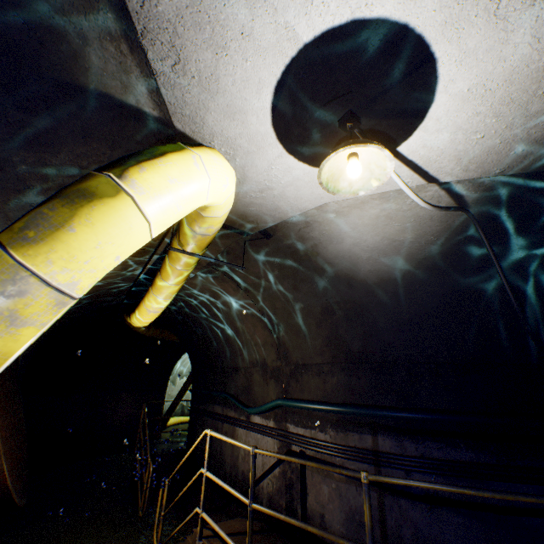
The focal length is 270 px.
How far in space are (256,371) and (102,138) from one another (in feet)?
16.2

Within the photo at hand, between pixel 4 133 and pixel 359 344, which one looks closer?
pixel 4 133

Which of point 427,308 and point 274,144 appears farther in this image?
point 427,308

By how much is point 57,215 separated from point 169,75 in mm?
1209

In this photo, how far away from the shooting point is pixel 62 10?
4.82ft

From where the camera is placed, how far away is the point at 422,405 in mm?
3424

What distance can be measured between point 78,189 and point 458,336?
4069mm

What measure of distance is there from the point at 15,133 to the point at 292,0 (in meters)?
1.94

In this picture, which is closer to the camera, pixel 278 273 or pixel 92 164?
pixel 92 164

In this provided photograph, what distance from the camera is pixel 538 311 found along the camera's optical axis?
3252 mm

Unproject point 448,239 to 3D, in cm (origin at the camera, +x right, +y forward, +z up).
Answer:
(203, 313, 38)

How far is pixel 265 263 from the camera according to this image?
13.9ft

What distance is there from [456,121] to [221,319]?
18.3 feet

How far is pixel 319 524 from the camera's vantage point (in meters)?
3.78

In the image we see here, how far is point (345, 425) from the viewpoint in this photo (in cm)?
384

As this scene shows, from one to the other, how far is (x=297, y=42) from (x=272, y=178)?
3.72ft

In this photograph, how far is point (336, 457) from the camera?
379cm

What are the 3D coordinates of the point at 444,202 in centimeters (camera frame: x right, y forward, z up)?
(182, 287, 73)

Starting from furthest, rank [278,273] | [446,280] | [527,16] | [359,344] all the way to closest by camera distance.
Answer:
[278,273], [359,344], [446,280], [527,16]

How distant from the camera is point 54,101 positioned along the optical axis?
5.90 ft

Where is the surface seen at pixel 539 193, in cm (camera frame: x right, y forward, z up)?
(265, 270, 78)

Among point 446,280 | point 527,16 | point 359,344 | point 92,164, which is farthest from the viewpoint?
point 359,344

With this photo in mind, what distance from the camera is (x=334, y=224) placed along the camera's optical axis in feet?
10.9
